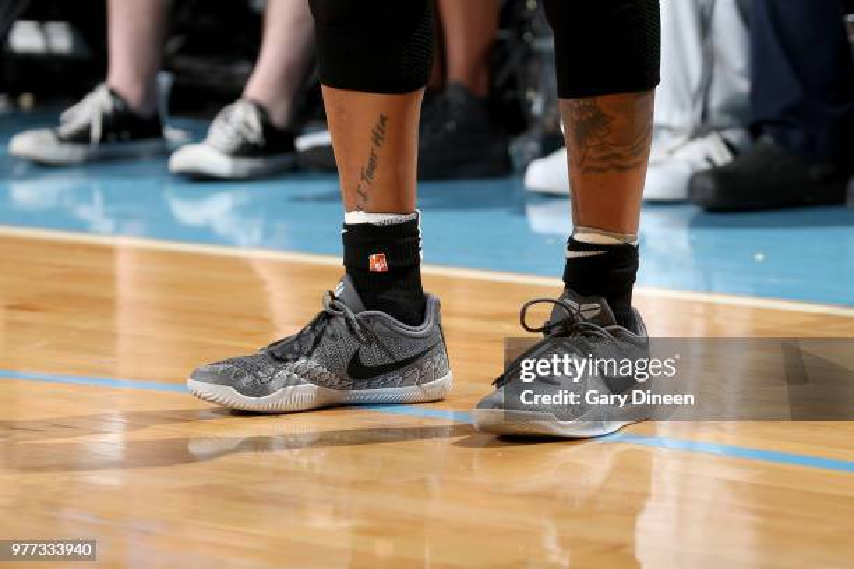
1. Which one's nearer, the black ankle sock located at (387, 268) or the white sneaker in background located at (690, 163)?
I'd say the black ankle sock.
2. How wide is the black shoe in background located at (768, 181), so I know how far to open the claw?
roughly 11 cm
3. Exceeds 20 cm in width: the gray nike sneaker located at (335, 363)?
no
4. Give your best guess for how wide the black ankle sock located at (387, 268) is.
Approximately 7 cm.
